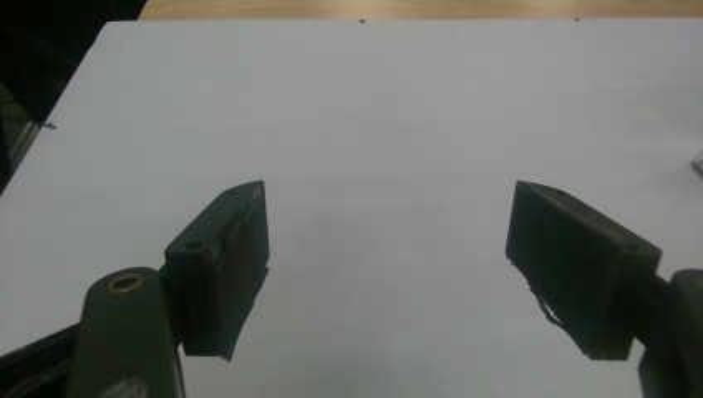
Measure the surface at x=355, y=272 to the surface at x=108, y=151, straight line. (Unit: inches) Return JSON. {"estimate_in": 6.0}
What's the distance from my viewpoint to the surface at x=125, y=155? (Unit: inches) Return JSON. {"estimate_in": 7.8}
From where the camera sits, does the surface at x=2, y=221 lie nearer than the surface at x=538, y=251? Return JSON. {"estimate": false}
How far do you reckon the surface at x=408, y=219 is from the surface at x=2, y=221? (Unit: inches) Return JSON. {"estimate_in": 7.6}
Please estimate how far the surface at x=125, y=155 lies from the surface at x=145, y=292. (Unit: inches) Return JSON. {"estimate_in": 6.6}
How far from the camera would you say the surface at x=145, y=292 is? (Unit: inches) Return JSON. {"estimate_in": 2.5}
